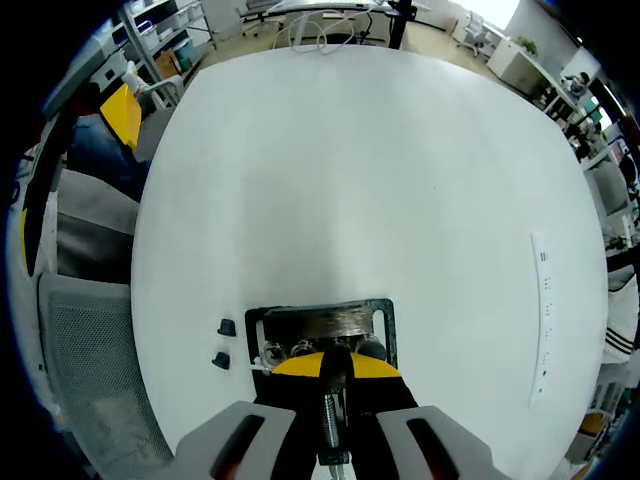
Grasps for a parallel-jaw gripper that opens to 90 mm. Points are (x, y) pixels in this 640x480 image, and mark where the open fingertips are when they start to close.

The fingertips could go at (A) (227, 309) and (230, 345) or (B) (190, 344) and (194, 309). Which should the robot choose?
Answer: A

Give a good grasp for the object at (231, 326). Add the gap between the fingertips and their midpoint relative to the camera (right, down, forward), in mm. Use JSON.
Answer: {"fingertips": [[222, 308], [236, 347]], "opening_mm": 41, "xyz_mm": [-98, 71, 181]}

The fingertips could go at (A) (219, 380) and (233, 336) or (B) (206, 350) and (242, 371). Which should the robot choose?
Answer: B

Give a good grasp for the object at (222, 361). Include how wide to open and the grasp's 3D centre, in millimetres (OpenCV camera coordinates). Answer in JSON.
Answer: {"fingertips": [[203, 346], [246, 373]], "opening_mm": 53, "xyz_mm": [-106, 105, 174]}

